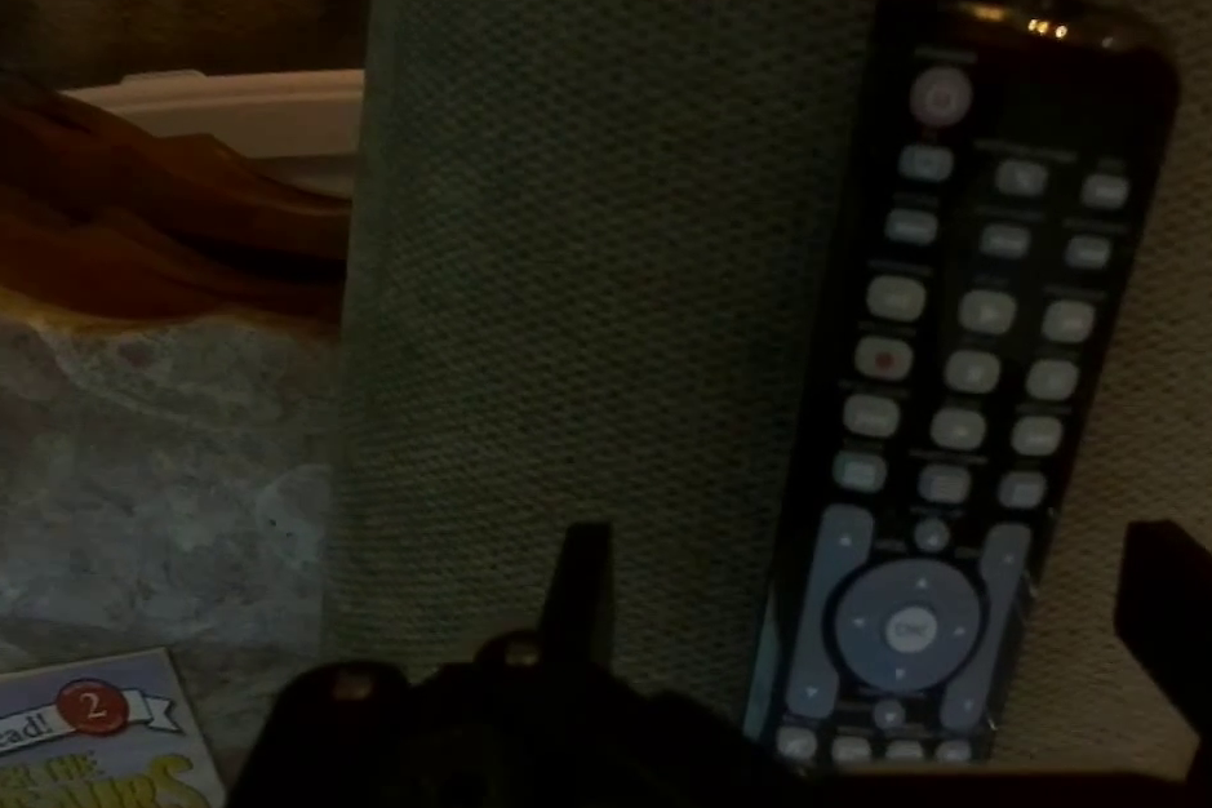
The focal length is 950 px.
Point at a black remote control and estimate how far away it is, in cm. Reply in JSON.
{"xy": [1019, 87], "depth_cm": 13.8}
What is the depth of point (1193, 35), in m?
0.165
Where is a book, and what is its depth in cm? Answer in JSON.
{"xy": [44, 784], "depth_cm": 37.7}
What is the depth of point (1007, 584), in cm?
16.3
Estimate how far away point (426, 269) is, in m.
0.197
